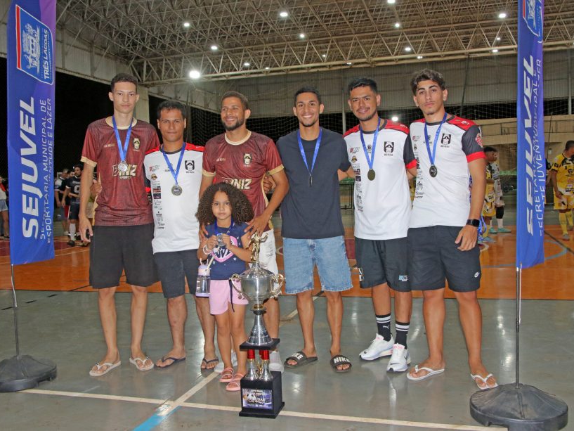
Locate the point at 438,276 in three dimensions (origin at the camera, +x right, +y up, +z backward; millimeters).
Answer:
(946, -383, -3419)

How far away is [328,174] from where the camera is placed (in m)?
3.67

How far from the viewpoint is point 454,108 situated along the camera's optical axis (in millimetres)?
25384

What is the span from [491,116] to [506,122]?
193 centimetres

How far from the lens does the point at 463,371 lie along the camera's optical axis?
350 cm

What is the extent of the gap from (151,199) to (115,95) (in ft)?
2.51

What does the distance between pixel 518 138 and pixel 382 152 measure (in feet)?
3.23

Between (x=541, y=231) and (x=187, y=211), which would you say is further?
(x=187, y=211)

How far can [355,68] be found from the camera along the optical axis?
26149mm

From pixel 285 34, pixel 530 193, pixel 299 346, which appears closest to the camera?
pixel 530 193

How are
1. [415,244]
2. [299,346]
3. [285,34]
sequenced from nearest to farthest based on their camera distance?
[415,244] → [299,346] → [285,34]

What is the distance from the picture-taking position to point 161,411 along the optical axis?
9.72ft

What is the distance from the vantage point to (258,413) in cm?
287

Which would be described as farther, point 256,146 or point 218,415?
point 256,146

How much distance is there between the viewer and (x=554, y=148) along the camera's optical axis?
78.6 feet

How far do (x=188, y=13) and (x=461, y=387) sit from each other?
62.0ft

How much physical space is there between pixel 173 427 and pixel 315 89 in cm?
231

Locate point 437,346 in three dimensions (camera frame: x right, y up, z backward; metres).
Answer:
(0.96, -0.83, -3.49)

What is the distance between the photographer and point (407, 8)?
20.3 meters

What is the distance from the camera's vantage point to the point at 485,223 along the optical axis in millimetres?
10535

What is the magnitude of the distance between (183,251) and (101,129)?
39.9 inches

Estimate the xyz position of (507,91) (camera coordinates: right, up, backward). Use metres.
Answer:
(10.04, 5.66, -24.87)

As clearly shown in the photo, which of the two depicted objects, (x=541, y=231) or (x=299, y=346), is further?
(x=299, y=346)
